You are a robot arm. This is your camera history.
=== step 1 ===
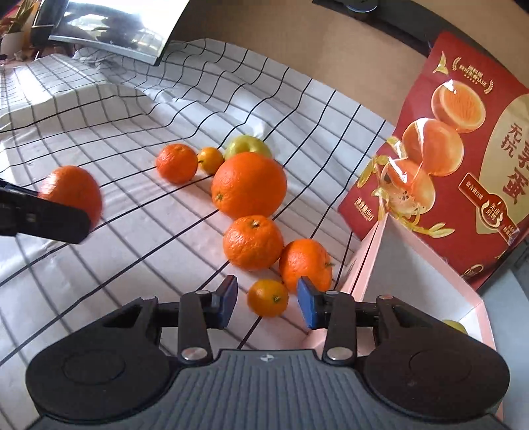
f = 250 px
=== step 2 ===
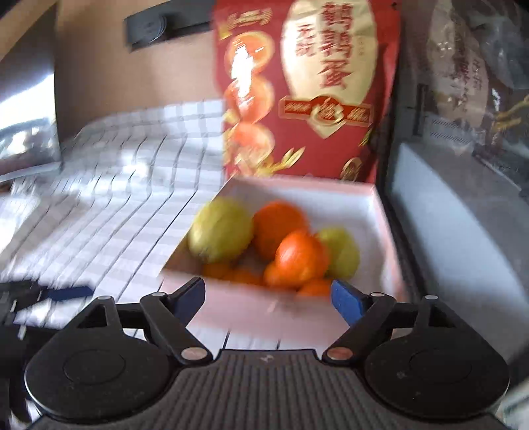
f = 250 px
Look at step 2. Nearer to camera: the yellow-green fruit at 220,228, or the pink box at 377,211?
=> The nearer one is the yellow-green fruit.
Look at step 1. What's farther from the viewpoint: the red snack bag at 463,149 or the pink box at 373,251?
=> I'd go with the red snack bag.
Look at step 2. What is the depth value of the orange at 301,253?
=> Maybe 7.7 inches.
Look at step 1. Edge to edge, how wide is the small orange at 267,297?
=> About 1.2 inches.
